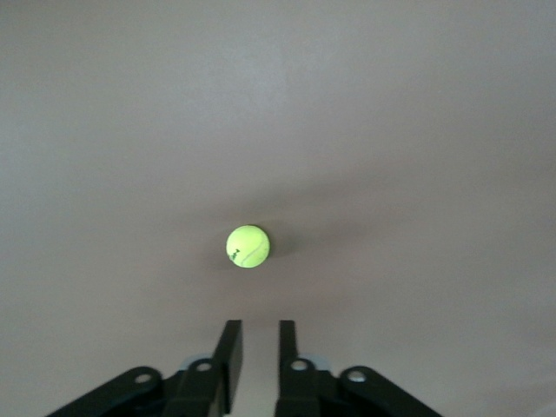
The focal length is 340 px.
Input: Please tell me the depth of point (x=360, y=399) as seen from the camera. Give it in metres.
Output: ~0.102 metres
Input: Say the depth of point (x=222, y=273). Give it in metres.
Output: ~0.578 metres
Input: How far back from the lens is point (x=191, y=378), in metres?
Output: ~0.111 metres
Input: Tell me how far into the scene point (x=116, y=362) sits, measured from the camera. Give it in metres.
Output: ~0.623 metres
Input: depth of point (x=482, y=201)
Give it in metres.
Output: ~0.547 metres
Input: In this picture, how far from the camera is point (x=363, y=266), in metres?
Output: ~0.576 metres
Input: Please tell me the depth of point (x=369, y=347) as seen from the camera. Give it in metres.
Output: ~0.617 metres
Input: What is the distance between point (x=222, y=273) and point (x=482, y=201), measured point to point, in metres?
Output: ~0.448 metres
